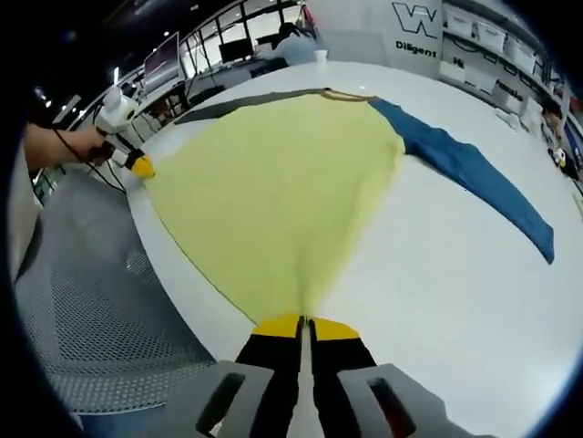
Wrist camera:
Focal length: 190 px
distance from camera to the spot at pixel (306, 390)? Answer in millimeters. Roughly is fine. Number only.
92
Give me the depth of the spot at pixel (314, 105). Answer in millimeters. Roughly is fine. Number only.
317
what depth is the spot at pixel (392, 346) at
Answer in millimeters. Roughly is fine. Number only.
101
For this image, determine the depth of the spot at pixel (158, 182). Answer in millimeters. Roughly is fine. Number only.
254
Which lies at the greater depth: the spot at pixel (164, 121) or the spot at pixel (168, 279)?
spot at pixel (164, 121)
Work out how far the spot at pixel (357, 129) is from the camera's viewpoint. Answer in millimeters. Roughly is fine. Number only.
247
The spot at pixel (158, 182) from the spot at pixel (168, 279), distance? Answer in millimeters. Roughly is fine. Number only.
202
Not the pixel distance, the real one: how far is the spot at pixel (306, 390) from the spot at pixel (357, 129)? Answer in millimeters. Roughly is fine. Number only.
304
